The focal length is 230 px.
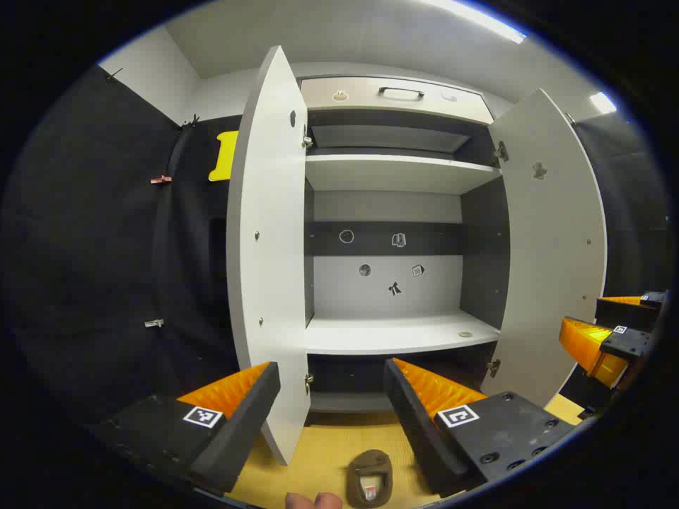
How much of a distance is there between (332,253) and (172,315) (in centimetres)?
78.1

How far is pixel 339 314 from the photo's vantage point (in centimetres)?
67.3

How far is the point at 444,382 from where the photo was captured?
3.76 inches

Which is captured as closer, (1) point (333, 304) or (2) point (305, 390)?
(2) point (305, 390)

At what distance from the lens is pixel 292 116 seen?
31.5 centimetres

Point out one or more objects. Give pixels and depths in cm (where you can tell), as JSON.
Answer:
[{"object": "open white cabinet doors", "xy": [267, 247], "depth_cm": 24.5}, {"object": "brown shoe", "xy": [370, 478]}]

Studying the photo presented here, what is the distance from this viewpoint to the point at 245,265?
187 mm

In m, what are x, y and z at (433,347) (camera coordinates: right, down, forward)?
(0.200, 0.221, 0.409)

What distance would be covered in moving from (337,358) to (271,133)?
716mm

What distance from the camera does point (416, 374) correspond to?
0.11 m

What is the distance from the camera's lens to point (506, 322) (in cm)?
39.6

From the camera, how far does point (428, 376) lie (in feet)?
0.35

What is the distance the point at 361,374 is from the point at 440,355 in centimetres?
28.5

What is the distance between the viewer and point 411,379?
0.11 metres

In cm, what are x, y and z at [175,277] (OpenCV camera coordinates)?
(-72.6, 11.3, 80.3)

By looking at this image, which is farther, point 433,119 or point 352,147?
point 352,147

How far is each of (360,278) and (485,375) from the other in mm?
507

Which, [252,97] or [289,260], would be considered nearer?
[252,97]
